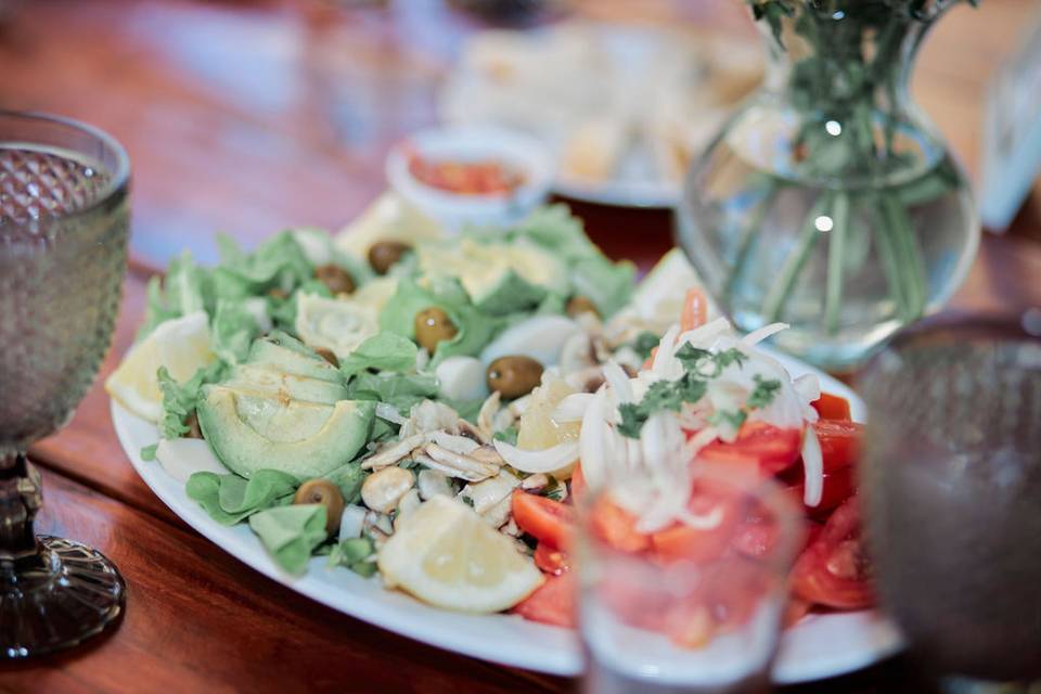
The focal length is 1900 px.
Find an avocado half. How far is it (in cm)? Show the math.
Position in the image: (282, 431)
Edges: (200, 424), (367, 439)
Span in pixels = √((367 − 200)² + (439 − 424)²) = 168 px
True span ≈ 6.8 cm
Depth = focal length × true span / span in pixels = 1900 × 6.8 / 168 = 76.9 cm
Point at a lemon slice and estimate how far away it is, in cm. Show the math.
Position in the image: (457, 560)
Edges: (387, 540), (537, 586)
Span in pixels = √((537 − 387)² + (586 − 540)²) = 157 px
True span ≈ 5.9 cm
Depth = focal length × true span / span in pixels = 1900 × 5.9 / 157 = 71.4 cm
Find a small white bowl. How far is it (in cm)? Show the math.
Position in the image: (473, 150)
Edges: (386, 169), (551, 178)
Span in pixels = √((551 − 386)² + (178 − 169)²) = 165 px
True span ≈ 9.9 cm
Depth = focal length × true span / span in pixels = 1900 × 9.9 / 165 = 114.0 cm
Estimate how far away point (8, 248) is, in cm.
66.2
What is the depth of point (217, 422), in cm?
76.9
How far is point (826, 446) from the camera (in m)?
0.744
